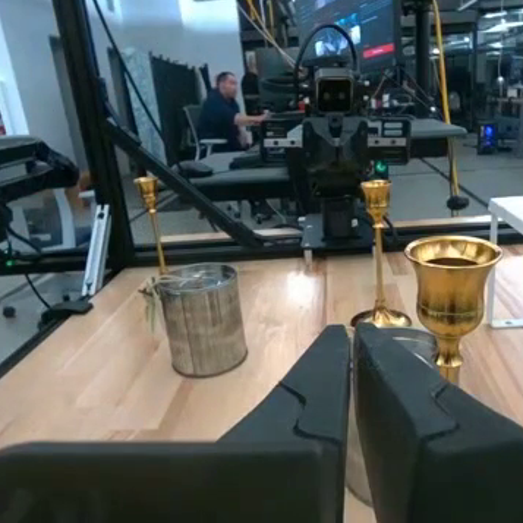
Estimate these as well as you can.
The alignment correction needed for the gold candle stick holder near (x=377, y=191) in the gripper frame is 5.7 centimetres to the right and 4.2 centimetres down.
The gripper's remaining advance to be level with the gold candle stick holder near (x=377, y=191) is 36.5 centimetres.
